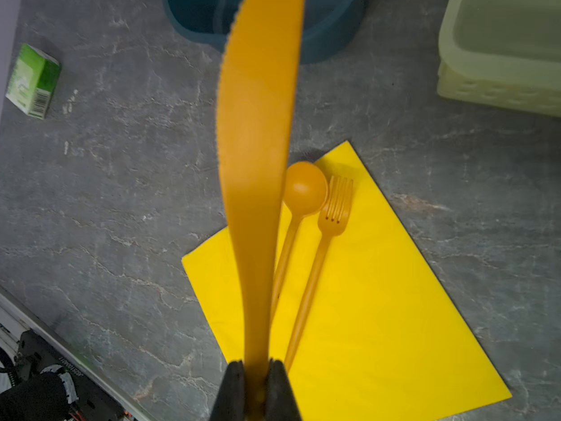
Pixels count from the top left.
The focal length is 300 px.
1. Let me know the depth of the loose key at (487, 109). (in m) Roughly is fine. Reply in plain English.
This photo doesn't show any loose key.
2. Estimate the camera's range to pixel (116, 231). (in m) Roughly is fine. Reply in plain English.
It's roughly 0.34 meters from the lens.
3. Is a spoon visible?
Yes.
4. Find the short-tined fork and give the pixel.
(334, 207)
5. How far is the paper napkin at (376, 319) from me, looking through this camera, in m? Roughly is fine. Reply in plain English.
Somewhere near 0.25 meters.
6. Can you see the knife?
Yes.
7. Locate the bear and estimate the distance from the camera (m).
No bear in view, so I can't say.
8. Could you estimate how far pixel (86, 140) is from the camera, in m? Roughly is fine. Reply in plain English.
It's roughly 0.36 meters from the lens.
